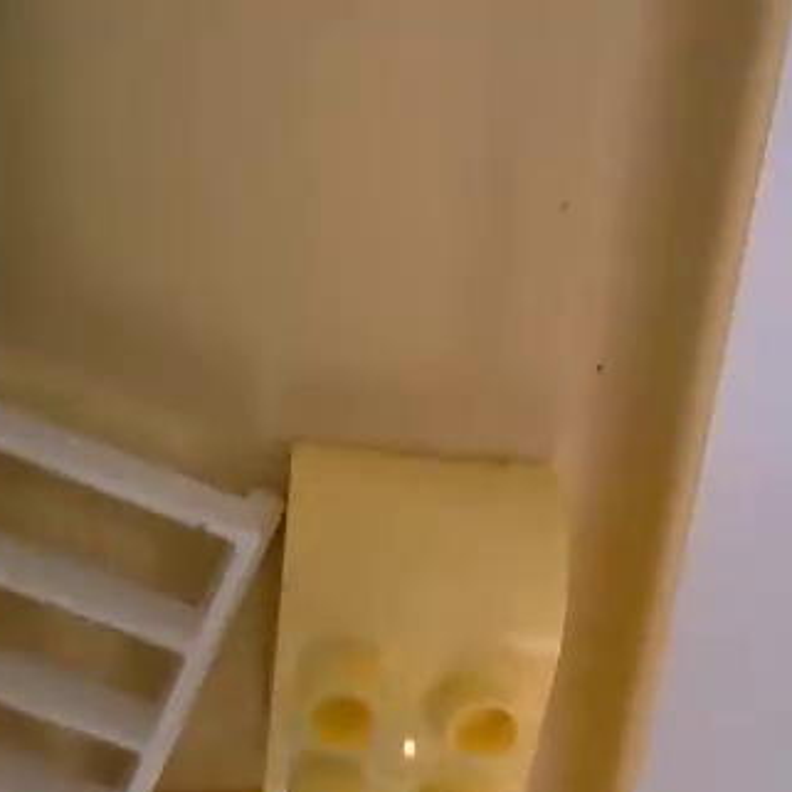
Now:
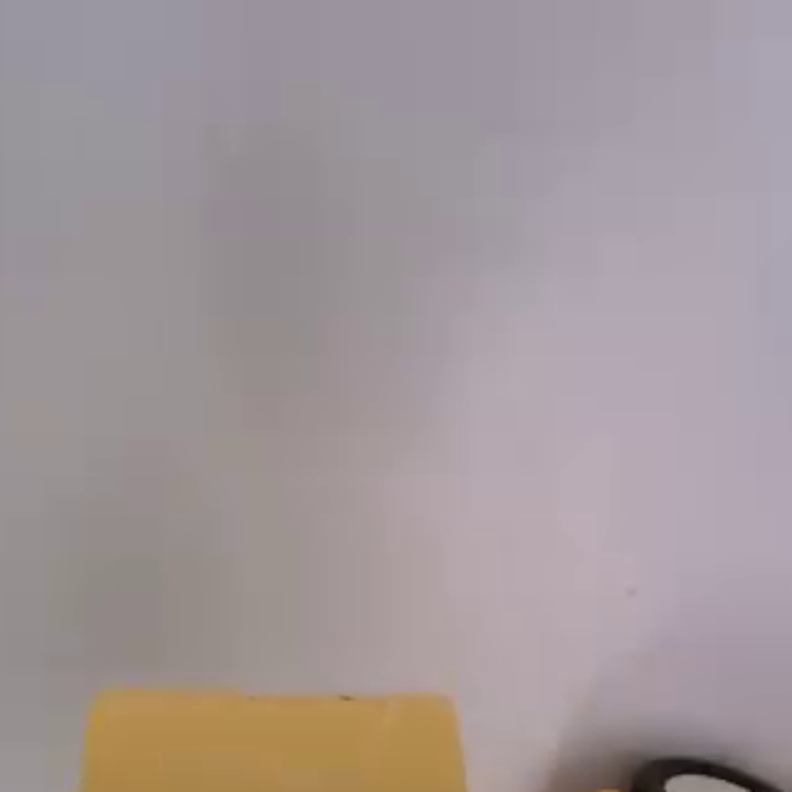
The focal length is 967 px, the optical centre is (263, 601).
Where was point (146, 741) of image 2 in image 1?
moved
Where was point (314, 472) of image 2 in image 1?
out of view
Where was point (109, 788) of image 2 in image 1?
moved
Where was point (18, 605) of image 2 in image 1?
out of view
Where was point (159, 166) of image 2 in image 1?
out of view
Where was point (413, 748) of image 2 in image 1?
moved
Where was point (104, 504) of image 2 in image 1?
out of view
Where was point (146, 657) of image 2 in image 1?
out of view
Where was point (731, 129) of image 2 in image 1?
out of view
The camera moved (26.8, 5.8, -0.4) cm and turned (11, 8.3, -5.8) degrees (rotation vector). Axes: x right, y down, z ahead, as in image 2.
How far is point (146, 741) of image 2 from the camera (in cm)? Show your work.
In image 1: it moved, so can't triangulate
Estimated depth ≈ 8.4 cm
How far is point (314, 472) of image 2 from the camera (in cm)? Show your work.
In image 1: out of view, so can't triangulate
Estimated depth ≈ 15.1 cm
